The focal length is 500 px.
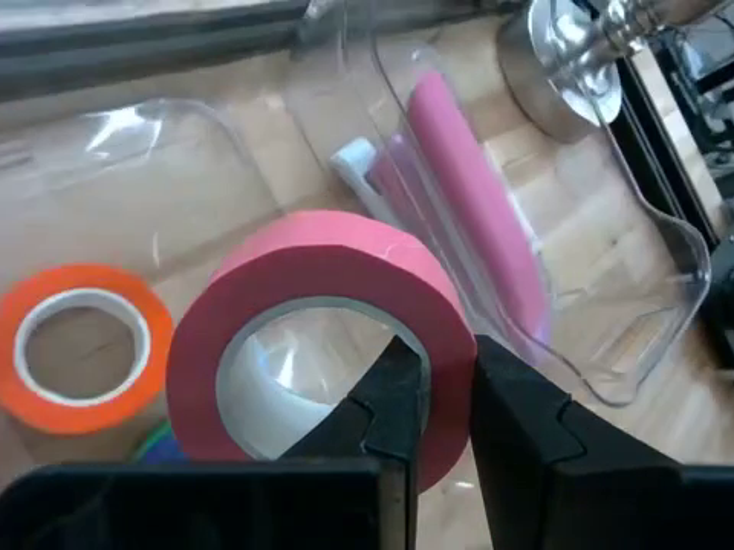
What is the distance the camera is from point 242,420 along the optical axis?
0.105 meters

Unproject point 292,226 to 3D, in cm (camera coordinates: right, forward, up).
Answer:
(-1.5, 9.9, 1.0)

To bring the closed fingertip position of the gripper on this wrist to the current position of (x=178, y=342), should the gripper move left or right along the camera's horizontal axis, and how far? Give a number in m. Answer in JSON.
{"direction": "left", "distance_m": 0.052}

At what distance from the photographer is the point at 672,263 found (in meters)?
0.488

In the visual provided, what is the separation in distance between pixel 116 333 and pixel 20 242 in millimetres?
51

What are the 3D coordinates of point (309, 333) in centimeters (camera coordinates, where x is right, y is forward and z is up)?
(-3.0, 26.2, -3.1)

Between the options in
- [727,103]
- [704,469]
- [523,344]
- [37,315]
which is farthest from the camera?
[727,103]

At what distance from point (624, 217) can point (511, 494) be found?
0.456 m

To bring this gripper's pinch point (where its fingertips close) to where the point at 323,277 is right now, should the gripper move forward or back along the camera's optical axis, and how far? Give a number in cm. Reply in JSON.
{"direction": "back", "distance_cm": 2.0}

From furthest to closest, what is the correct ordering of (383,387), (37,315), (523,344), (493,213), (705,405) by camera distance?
(705,405) → (523,344) → (493,213) → (37,315) → (383,387)

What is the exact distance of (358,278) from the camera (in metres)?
0.089

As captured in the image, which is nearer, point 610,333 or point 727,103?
point 610,333

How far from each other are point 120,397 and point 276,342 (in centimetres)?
8.0

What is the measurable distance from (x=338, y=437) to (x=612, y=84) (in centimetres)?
47.3

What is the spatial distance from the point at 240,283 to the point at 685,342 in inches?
20.03

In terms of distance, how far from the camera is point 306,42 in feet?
0.978

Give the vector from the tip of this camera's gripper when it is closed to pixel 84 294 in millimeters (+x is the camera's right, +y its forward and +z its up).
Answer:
(-120, 79, 13)

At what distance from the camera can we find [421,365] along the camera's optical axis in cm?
8.9

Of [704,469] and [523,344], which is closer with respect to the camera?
[704,469]

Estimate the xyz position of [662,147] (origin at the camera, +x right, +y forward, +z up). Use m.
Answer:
(0.316, 0.508, 0.136)

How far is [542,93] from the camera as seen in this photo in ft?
1.307

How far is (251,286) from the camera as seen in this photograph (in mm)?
90

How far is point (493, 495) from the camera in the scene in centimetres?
8.1

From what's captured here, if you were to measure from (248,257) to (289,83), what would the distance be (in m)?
0.231

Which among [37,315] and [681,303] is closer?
[37,315]

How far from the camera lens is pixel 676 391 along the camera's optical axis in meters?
0.436

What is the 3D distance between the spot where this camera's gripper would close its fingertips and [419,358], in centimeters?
1.9
